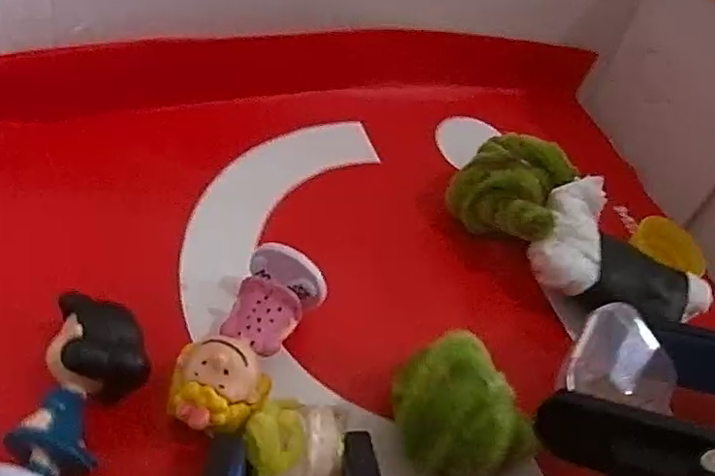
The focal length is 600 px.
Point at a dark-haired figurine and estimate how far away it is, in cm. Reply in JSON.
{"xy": [98, 356], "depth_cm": 12.2}
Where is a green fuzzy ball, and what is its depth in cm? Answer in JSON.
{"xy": [453, 404], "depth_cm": 11.9}
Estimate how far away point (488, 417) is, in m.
0.12
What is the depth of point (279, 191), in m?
0.18
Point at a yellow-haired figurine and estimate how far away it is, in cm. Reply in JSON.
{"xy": [217, 382], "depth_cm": 12.5}
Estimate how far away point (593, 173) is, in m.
0.22
